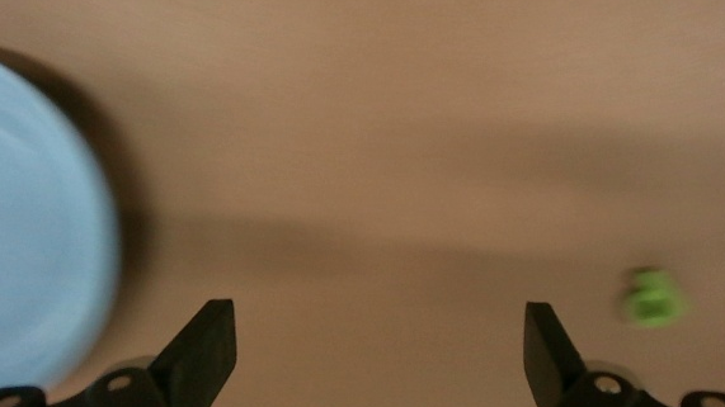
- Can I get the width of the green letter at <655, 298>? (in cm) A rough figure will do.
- Approx. 3 centimetres.
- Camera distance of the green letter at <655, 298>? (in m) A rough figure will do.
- Approx. 0.28 metres.
